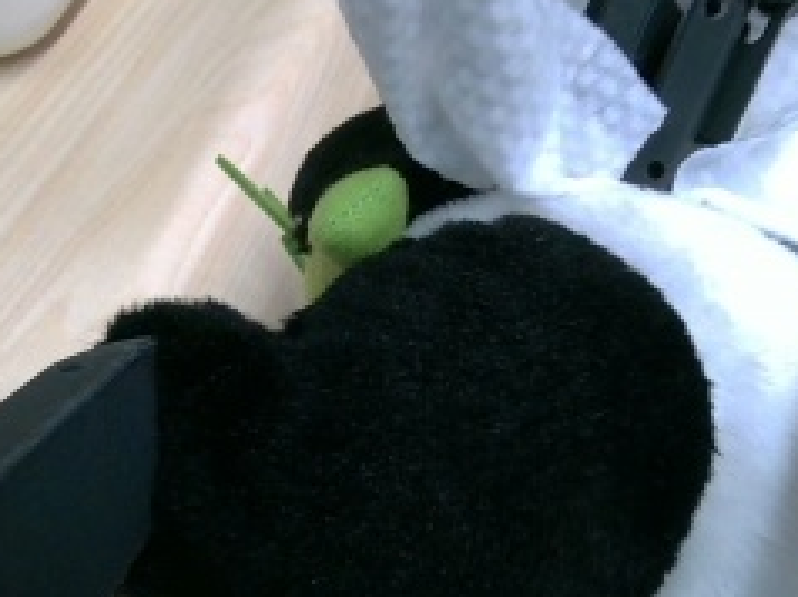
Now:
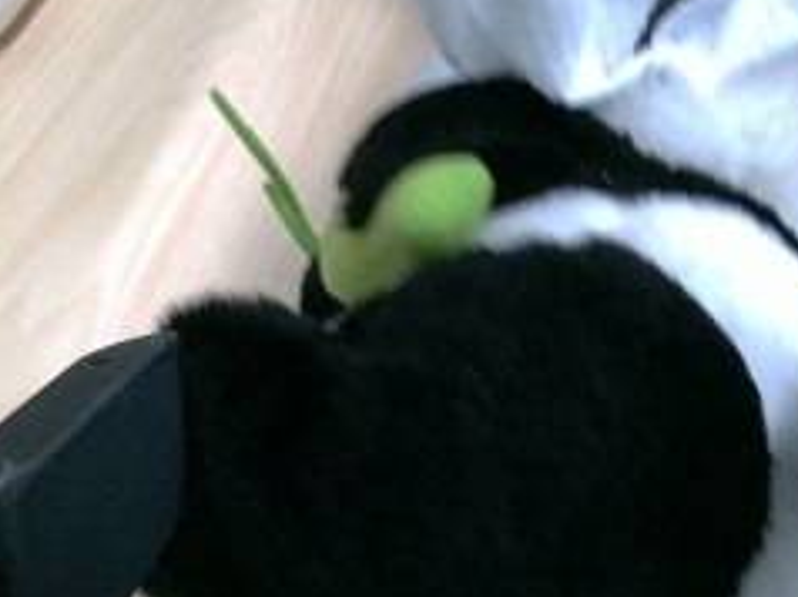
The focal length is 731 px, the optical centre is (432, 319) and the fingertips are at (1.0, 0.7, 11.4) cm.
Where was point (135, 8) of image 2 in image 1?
[177, 14]
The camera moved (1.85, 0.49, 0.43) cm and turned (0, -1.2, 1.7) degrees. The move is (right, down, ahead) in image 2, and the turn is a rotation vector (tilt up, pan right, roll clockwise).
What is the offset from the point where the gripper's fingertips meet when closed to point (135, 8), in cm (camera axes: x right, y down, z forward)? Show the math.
Same point in image 1: (177, 14)
Lens distortion: small
Corrected for the turn = (177, 14) rotated by (0, 1.2, -1.7) degrees = (185, 24)
Shift in x = 185 - 135 = 50 px
Pixels from centre = 185 - 432 = -247 px
Depth = (focal length × move right - pixels from centre × move ahead) / shift = (731 × 1.85 - (-247) × 0.43) / 50 = (1352.35 - (-106.21)) / 50 = 1458.56 / 50 = 29.2 cm
Right of the camera ≈ -12.0 cm
Down from the camera ≈ -12.5 cm
Offset = (right, down, depth) - fingertips = (-12.0, -12.5, 29.2) - (1.0, 0.7, 11.4) = (-13.0, -13.2, 17.8) cm
Between the fingers? no
